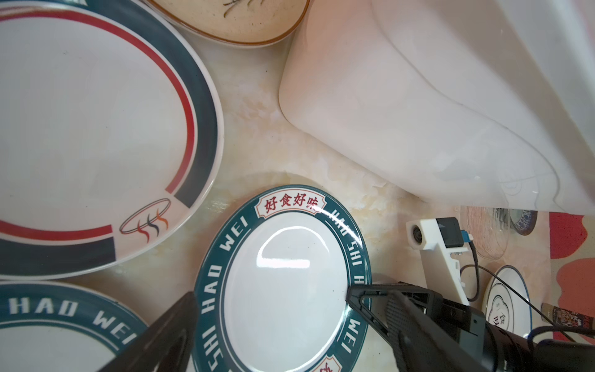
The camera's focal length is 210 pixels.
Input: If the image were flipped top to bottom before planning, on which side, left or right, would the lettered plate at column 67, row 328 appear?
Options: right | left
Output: left
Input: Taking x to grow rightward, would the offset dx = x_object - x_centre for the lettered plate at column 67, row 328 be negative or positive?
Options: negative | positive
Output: negative
